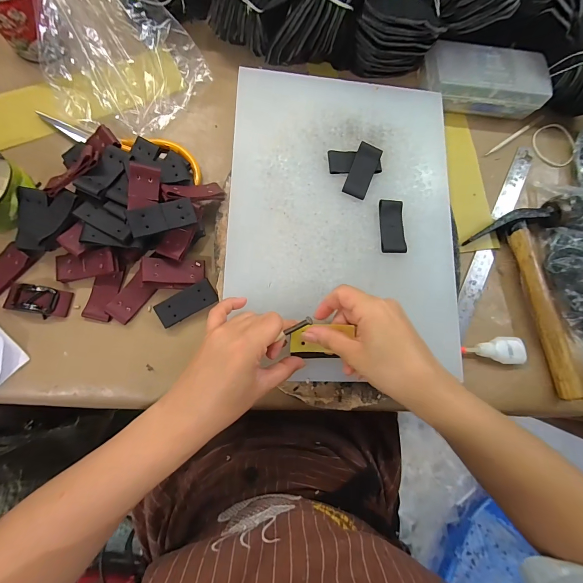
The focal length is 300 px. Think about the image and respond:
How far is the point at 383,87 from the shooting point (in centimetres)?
36.4

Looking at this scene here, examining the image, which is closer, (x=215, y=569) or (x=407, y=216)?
(x=215, y=569)

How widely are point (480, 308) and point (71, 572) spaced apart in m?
0.47

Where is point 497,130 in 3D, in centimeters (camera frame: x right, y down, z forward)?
(28.3, -22.1, 41.6)

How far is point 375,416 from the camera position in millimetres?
427

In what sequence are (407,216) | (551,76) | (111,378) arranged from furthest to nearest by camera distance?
1. (551,76)
2. (407,216)
3. (111,378)

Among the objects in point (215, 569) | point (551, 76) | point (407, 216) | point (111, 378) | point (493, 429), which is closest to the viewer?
point (215, 569)

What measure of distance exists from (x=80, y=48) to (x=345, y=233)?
323 mm

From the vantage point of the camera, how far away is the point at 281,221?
0.32m

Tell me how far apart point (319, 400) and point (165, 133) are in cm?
35.1

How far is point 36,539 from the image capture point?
21.1 cm

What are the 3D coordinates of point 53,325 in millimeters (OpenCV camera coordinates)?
(-243, 35, 309)

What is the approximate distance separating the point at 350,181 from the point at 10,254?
0.36 meters

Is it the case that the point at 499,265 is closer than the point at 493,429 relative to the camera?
No

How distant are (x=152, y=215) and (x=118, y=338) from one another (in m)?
0.13

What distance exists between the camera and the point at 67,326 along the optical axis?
0.31 m

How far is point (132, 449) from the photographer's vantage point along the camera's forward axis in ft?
0.76

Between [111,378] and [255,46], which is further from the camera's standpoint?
[255,46]

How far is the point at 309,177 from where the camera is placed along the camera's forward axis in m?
0.34

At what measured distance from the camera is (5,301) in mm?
306

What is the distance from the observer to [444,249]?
33.9cm

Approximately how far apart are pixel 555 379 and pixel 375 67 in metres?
0.44

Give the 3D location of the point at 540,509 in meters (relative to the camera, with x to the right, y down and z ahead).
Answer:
(0.194, 0.169, 0.235)
